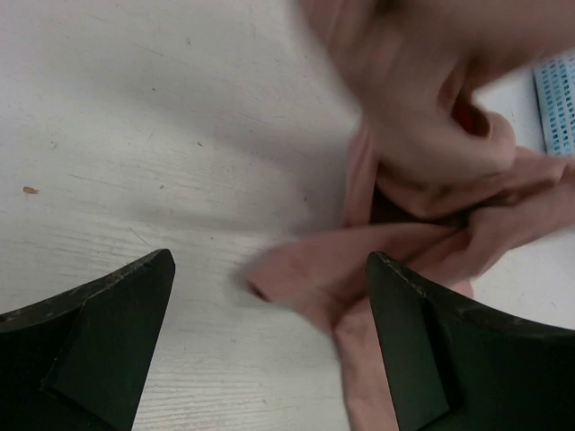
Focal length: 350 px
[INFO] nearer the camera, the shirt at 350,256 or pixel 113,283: Pixel 113,283.
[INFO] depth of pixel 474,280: 393 millimetres.
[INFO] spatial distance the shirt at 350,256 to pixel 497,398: 202 millimetres.
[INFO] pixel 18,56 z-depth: 202 millimetres.
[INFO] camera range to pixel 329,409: 261 millimetres.
